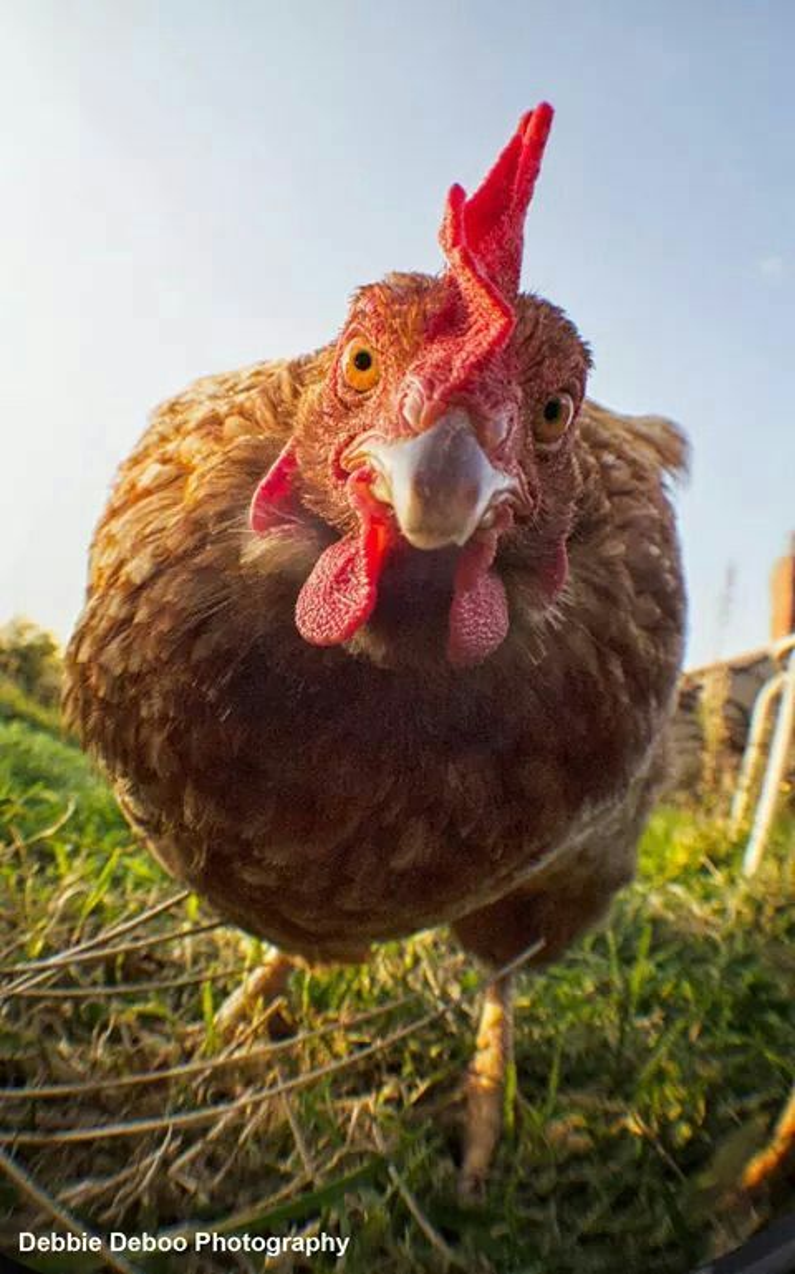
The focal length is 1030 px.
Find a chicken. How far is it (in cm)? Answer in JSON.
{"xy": [398, 627], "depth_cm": 30.2}
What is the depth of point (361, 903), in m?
0.338
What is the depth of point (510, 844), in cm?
33.4
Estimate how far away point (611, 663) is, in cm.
35.3
